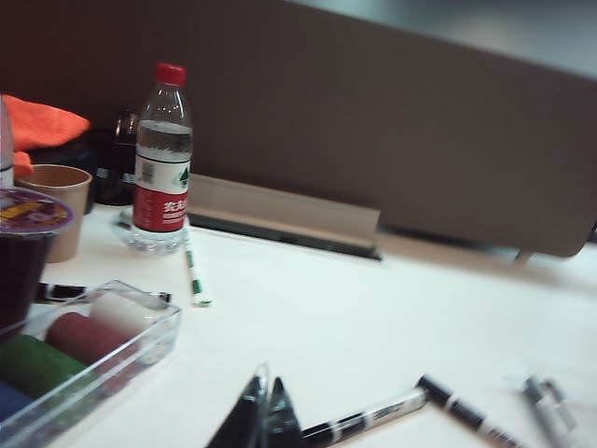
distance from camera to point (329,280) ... 581 mm
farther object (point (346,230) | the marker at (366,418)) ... point (346,230)
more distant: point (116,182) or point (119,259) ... point (116,182)
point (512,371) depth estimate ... 478 mm
